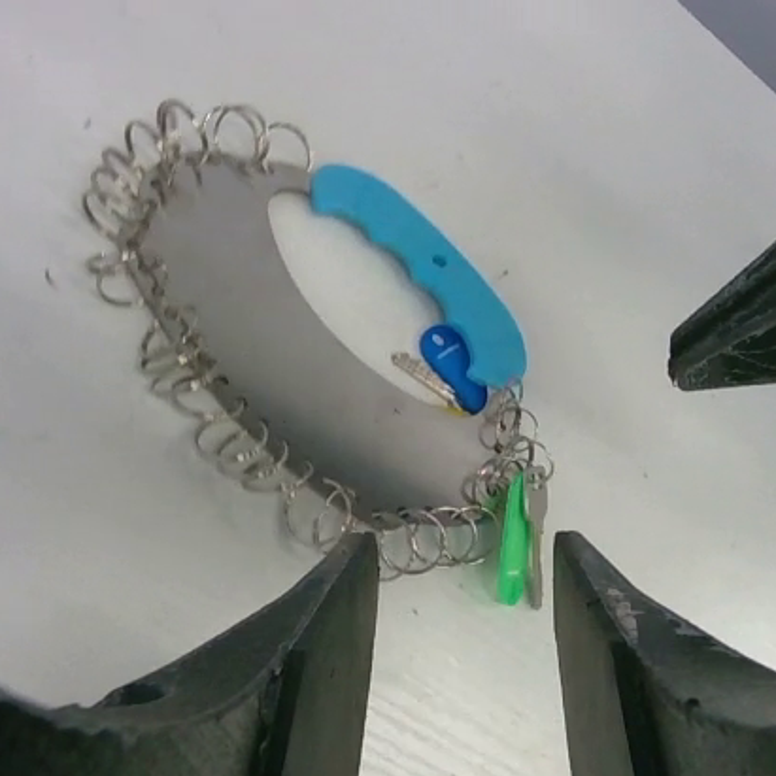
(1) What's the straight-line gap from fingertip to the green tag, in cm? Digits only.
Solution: 11.3
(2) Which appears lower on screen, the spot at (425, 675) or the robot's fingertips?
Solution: the spot at (425, 675)
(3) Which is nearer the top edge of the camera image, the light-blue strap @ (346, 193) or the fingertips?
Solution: the light-blue strap @ (346, 193)
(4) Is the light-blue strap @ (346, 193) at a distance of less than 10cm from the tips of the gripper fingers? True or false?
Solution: false
